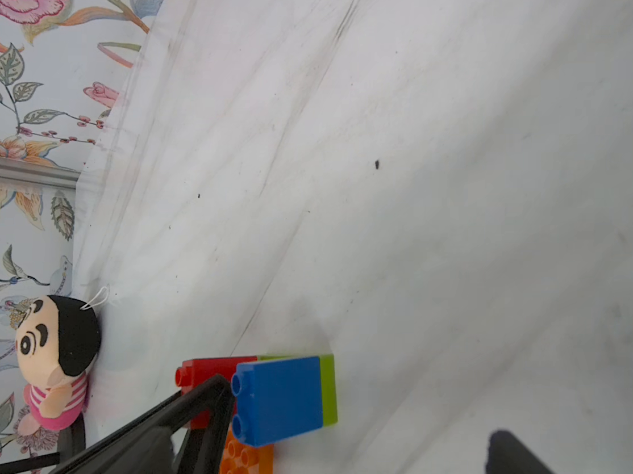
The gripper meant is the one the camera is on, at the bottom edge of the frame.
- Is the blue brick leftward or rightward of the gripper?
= left
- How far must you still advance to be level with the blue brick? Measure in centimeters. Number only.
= 5.6
